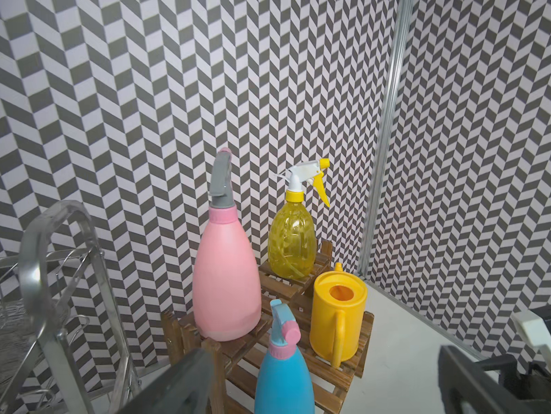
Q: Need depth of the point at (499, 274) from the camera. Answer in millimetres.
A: The depth is 535 mm.
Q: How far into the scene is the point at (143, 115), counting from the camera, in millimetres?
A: Close to 436 mm.
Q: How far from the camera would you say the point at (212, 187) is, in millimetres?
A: Roughly 245 mm.
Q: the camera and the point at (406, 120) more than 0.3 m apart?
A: Yep
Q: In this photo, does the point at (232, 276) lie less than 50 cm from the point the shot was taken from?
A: Yep
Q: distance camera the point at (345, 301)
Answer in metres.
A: It's about 0.356 m away.
